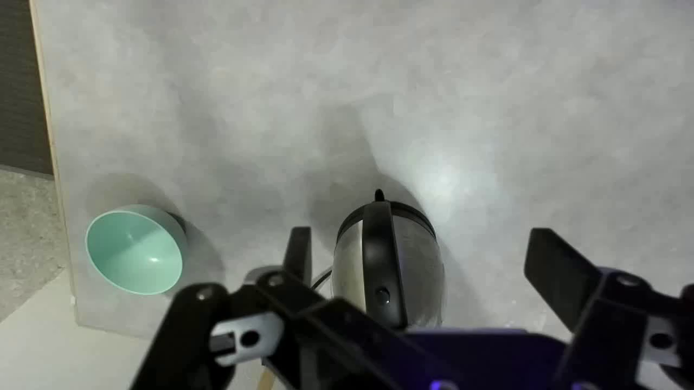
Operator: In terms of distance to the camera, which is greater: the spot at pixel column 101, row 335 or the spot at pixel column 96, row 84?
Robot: spot at pixel column 101, row 335
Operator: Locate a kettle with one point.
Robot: column 417, row 265
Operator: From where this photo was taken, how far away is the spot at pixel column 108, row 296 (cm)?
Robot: 75.4
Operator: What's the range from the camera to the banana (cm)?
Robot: Can't see any banana.
